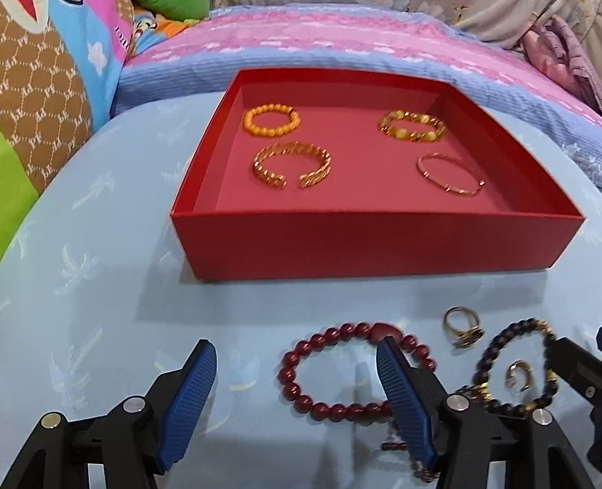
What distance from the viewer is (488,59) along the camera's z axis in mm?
634

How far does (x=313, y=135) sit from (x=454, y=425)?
26.0 cm

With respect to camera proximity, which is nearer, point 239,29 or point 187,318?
point 187,318

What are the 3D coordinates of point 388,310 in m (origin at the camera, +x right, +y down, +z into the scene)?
(0.046, 0.034, 0.155)

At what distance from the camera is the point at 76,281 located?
0.530 feet

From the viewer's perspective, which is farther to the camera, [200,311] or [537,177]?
[537,177]

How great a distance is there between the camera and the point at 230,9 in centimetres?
85.6

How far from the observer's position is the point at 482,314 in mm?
152

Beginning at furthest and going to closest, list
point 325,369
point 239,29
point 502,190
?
point 239,29
point 502,190
point 325,369

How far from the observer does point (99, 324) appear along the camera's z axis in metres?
0.143

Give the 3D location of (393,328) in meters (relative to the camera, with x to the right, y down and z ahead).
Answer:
(0.046, 0.040, 0.143)

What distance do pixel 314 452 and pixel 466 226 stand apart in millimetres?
125

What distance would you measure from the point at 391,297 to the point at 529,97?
0.534m

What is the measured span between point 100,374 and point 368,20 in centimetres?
105.2

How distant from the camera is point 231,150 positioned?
0.254 m

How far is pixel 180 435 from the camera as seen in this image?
0.070 meters

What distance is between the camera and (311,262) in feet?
0.502

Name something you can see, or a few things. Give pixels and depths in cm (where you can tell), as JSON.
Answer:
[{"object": "worktop", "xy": [92, 336], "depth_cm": 13.7}, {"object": "dark bead bracelet", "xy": [499, 340]}, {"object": "red tray", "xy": [374, 248], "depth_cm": 14.6}, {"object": "ring", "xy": [462, 327]}, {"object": "red bead bracelet", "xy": [337, 409]}]
